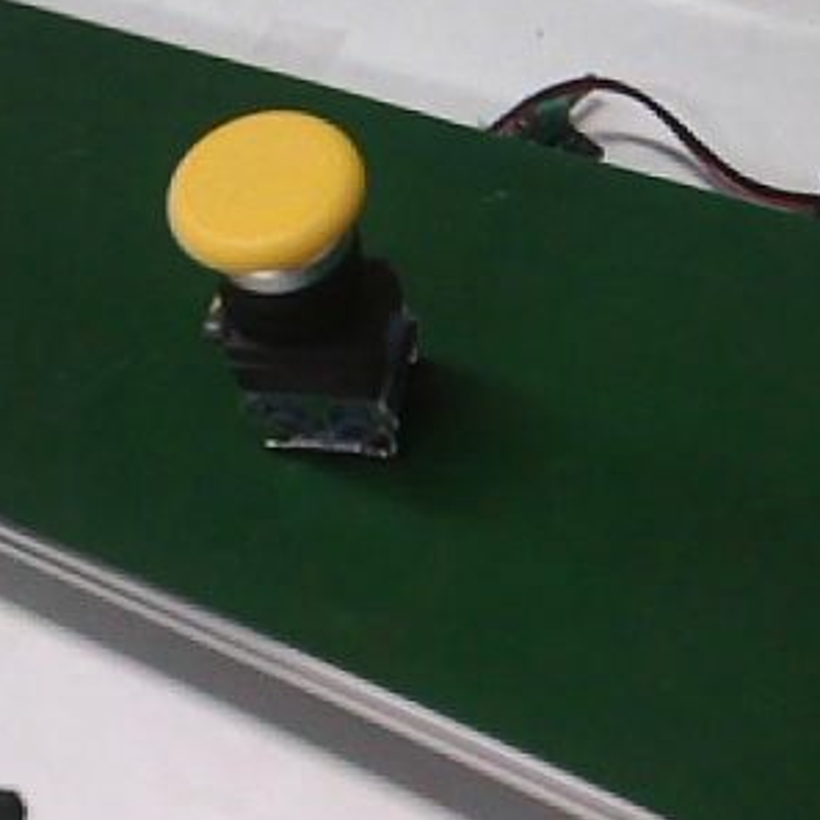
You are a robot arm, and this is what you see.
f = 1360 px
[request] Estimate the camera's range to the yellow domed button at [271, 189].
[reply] 24.1 centimetres
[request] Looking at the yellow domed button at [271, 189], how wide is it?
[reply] 3.5 centimetres
